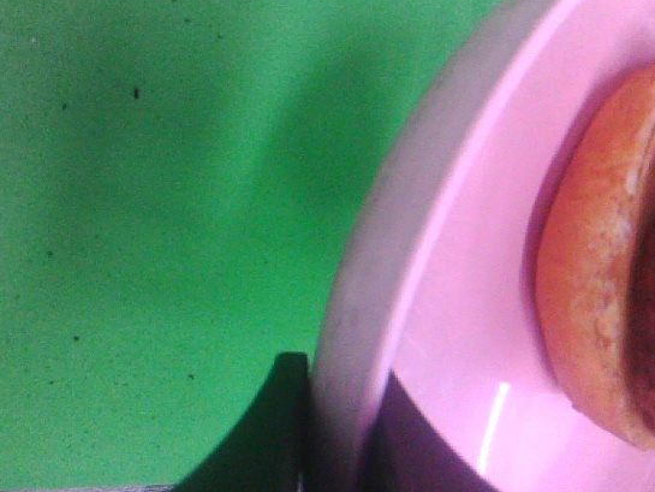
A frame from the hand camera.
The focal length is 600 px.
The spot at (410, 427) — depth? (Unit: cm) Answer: Around 9.0 centimetres.
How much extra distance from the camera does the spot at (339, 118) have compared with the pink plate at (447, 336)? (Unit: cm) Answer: It's 8.3 centimetres deeper.
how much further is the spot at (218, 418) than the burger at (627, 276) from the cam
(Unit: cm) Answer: I'd say 8.4 centimetres.
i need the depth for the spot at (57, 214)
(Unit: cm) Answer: Roughly 17.4 centimetres from the viewpoint.
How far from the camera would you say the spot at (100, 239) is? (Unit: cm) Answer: 18.2 centimetres.
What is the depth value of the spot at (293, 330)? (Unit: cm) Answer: 22.9 centimetres from the camera.
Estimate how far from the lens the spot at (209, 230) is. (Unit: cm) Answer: About 20.1 centimetres.
